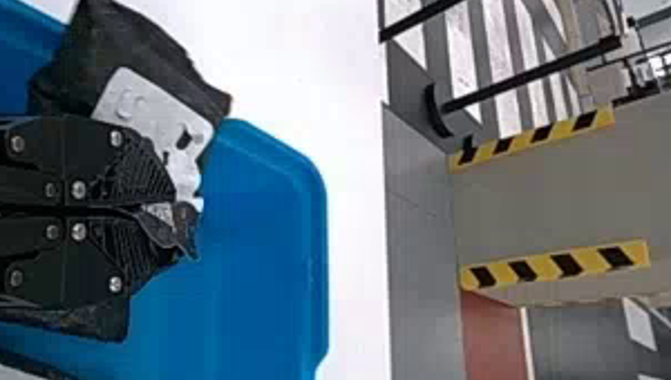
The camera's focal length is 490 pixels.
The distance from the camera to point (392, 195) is 205 cm.
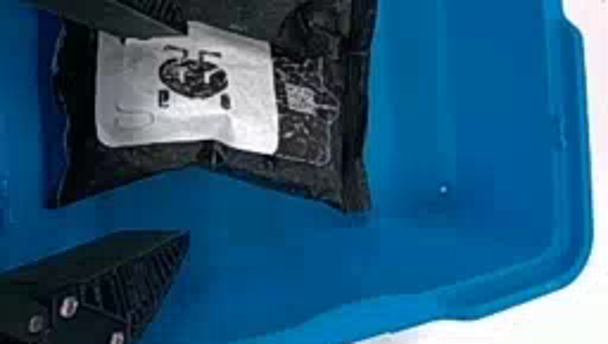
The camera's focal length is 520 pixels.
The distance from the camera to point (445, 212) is 28 cm.
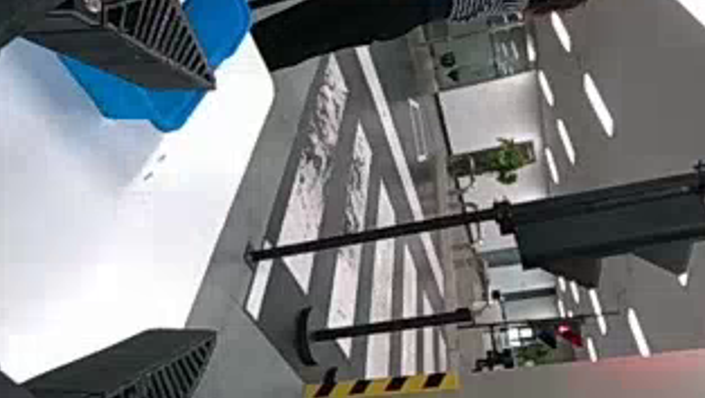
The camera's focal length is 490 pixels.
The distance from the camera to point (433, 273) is 700 cm.
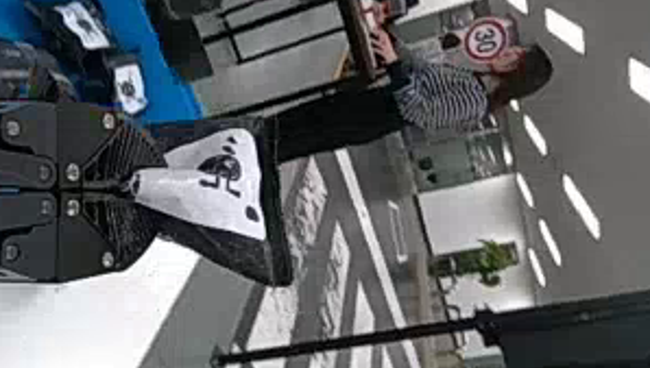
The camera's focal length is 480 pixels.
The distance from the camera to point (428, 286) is 720 cm.
